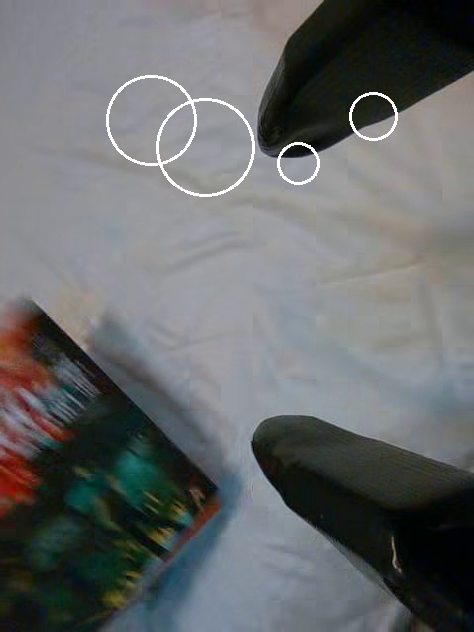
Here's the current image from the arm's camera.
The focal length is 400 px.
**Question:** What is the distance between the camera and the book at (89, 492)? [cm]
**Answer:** The camera is separated from the book at (89, 492) by 24.3 centimetres.

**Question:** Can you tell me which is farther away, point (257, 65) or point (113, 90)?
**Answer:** Of point (257, 65) and point (113, 90), the one with the larger depth is point (113, 90).

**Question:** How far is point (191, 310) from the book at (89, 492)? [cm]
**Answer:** As the crow flies, point (191, 310) to the book at (89, 492) is 13.6 centimetres.

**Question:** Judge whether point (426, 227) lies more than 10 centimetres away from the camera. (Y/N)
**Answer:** Y

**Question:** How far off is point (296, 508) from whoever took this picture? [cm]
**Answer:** Point (296, 508) has a depth from the camera of 7.4 centimetres.

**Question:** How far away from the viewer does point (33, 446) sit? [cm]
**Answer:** The depth of point (33, 446) is 24.5 centimetres.

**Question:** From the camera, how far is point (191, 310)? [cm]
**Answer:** From the lens, point (191, 310) is about 29.5 centimetres away.

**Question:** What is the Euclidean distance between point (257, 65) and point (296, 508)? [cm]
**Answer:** Going straight from point (257, 65) to point (296, 508) covers 30.9 centimetres.

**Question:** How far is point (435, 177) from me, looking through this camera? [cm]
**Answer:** Seen from the camera, point (435, 177) lies at a depth of 21.2 centimetres.

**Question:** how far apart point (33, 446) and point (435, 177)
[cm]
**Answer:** The 3D distance between point (33, 446) and point (435, 177) comes to 28.0 centimetres.

